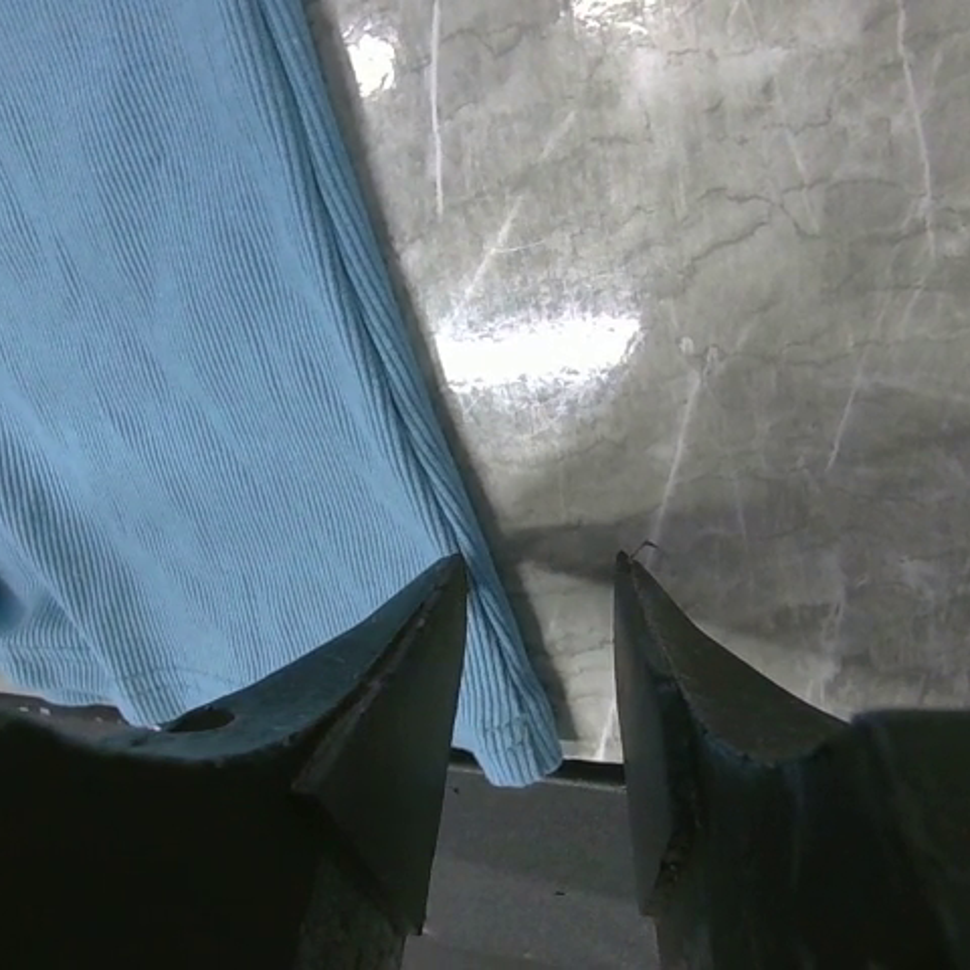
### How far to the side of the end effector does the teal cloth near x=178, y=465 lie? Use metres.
left: 0.084 metres

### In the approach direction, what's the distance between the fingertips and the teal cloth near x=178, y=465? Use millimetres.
37 millimetres

